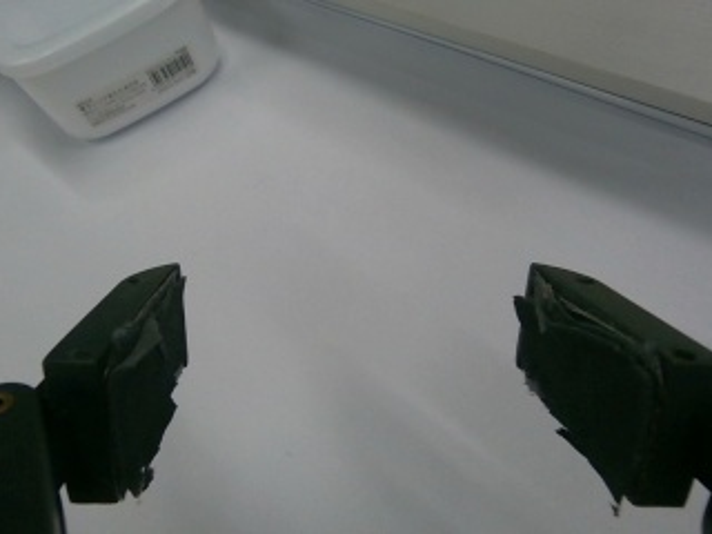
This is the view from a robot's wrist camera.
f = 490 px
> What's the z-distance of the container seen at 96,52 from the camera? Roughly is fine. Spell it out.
nine inches
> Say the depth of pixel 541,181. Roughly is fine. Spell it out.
eight inches
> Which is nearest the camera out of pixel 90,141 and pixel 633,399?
pixel 633,399
